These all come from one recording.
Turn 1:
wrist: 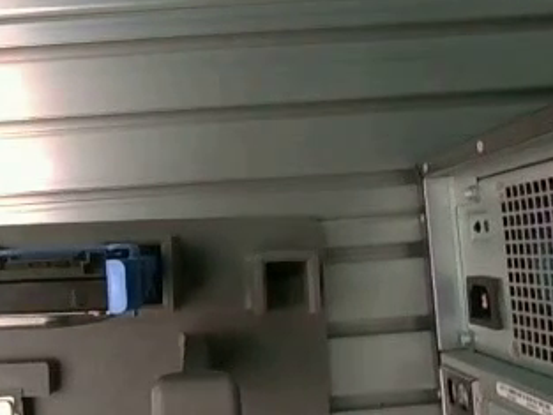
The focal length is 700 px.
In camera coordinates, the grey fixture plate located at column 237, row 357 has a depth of 0.365 metres.
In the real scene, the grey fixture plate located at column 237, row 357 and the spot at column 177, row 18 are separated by 0.184 metres, point to point.
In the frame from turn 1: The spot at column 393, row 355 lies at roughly 0.379 metres from the camera.
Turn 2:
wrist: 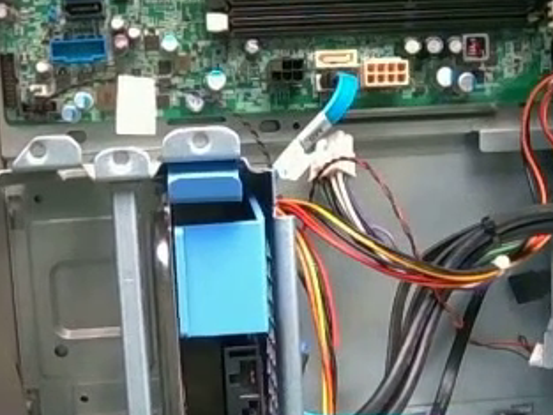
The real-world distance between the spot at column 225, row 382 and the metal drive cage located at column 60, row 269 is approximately 0.170 metres.
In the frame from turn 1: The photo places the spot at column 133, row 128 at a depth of 0.373 metres.
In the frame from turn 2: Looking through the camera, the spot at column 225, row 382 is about 0.172 metres away.
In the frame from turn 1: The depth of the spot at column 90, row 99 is 0.371 metres.
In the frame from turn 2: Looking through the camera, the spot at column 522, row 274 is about 0.343 metres away.
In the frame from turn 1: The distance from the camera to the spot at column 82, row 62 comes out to 0.371 metres.
